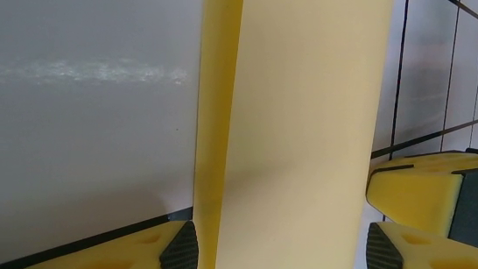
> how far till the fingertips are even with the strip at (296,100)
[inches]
1.3
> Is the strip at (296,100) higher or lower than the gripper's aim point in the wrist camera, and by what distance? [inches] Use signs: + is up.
+1.0
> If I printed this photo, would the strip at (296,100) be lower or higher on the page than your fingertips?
higher
